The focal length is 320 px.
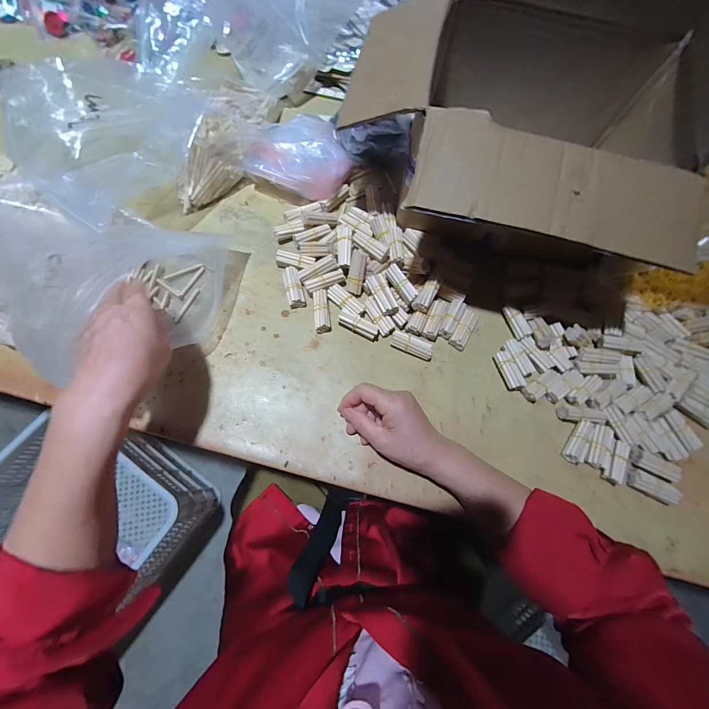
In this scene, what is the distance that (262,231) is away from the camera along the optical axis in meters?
0.492

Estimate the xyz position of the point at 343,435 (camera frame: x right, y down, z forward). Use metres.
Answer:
(-0.013, 0.100, 0.398)

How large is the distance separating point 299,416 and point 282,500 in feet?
0.725

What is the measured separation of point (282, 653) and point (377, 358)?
30.8 centimetres

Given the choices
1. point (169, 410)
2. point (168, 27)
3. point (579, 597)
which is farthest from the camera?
point (168, 27)

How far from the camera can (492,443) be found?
1.351 feet

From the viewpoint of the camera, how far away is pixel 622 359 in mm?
446

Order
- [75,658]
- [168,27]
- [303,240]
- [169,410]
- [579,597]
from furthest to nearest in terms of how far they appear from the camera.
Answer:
[168,27] > [303,240] > [169,410] > [579,597] > [75,658]

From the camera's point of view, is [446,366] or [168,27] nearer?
[446,366]

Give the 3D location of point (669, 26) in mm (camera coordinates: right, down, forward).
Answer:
(383, -398, 394)

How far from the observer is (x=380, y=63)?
394 mm

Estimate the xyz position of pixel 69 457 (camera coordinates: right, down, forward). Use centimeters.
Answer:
(-22.4, 8.1, 25.4)

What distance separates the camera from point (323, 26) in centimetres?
55.8

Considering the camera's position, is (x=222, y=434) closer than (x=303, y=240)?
Yes

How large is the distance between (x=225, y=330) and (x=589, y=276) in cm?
51.8

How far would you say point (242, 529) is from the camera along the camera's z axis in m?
0.526

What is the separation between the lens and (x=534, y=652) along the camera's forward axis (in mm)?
258

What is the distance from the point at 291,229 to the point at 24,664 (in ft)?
1.606

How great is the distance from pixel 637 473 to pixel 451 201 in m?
0.401

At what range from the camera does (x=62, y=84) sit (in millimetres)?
449

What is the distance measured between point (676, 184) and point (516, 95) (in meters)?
0.294

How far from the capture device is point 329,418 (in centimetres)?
40.5
